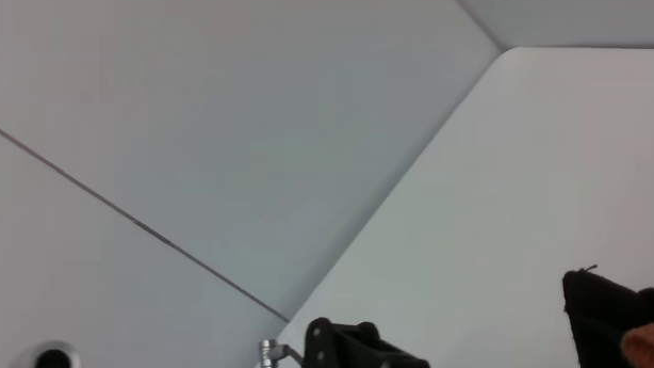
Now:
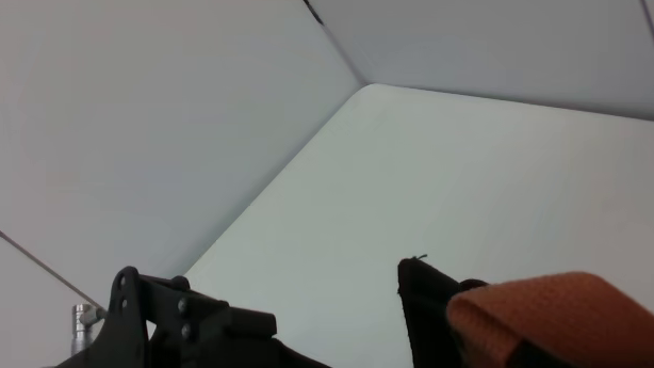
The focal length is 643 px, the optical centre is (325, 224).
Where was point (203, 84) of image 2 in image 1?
[332, 75]
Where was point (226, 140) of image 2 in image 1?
[359, 129]
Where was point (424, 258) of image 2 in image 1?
[587, 249]
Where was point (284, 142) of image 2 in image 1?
[420, 123]
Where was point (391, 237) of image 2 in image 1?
[546, 225]
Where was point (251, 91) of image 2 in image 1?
[381, 74]
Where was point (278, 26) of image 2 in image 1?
[404, 1]
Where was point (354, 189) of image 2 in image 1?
[499, 171]
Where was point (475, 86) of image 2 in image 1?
[636, 42]
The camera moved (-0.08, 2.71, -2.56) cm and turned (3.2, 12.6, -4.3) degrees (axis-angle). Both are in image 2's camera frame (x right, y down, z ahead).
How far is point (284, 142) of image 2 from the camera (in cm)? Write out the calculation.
Same point in image 1: (420, 123)
Lens distortion: small
Without the rotation = (420, 123) rotated by (-3.2, -12.6, 4.3) degrees = (284, 162)
Parallax in y = 162 − 142 = 20 px
Pixels from centre = 162 − 224 = -62 px
Depth = (focal length × move down − pixels from centre × move ahead) / parallax = (643 × 2.71 − (-62) × (-2.56)) / 20 = (1742.53 − 158.72) / 20 = 1583.81 / 20 = 79.2 cm
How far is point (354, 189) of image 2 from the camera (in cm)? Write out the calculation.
Same point in image 1: (499, 171)
Lens distortion: small
Without the rotation = (499, 171) rotated by (-3.2, -12.6, 4.3) degrees = (355, 216)
Parallax in y = 216 − 189 = 27 px
Pixels from centre = 216 − 224 = -8 px
Depth = (focal length × move down − pixels from centre × move ahead) / parallax = (643 × 2.71 − (-8) × (-2.56)) / 27 = (1742.53 − 20.48) / 27 = 1722.05 / 27 = 63.8 cm
